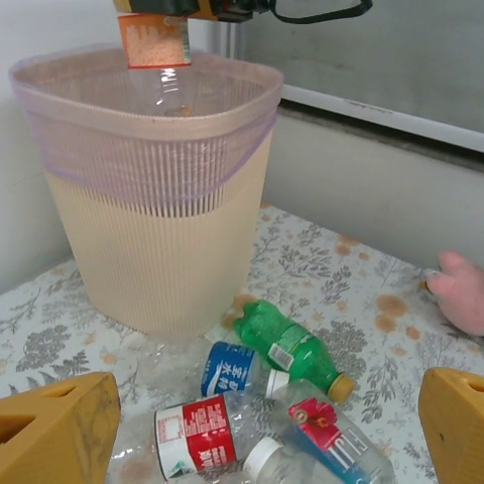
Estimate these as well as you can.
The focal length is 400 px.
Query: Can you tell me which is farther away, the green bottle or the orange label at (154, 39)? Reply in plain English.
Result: The green bottle is farther.
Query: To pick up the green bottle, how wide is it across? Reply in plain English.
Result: 2 inches wide.
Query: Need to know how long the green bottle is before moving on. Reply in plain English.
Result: Around 6 inches long.
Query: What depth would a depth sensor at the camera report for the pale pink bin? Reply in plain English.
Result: 14 inches.
